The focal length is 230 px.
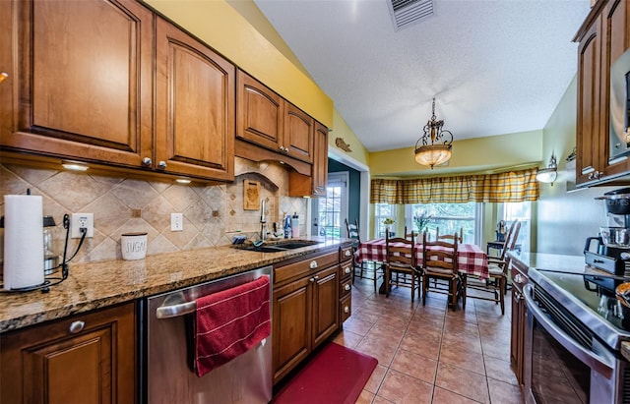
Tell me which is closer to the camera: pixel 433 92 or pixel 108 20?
pixel 108 20

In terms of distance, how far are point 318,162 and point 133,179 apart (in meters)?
1.58

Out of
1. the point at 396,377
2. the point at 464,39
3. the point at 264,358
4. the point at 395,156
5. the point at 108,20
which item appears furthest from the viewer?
the point at 395,156

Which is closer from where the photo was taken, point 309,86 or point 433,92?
point 309,86

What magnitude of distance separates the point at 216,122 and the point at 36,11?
2.41 feet

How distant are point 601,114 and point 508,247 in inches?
97.3

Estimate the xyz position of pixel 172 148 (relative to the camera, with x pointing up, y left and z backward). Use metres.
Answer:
(0.28, 0.76, -1.22)

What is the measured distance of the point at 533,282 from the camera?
124cm

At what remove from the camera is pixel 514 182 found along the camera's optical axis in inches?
148

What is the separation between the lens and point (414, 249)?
3.05 meters

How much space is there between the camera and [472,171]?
4184mm

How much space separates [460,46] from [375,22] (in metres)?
0.84

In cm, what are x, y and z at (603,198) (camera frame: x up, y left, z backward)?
(2, -160, -126)

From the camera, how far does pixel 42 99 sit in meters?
0.84

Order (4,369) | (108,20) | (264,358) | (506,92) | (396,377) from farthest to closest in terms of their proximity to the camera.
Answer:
(506,92), (396,377), (264,358), (108,20), (4,369)

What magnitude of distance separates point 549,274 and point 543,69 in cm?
233

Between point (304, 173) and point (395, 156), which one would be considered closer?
point (304, 173)

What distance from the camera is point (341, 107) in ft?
11.0

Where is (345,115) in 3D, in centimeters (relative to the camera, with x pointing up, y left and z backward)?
(134, -46, -352)

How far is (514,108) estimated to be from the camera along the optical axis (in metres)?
2.94

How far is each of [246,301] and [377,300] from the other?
2438 mm

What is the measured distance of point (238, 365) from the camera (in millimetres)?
1180

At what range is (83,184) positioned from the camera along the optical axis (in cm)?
116
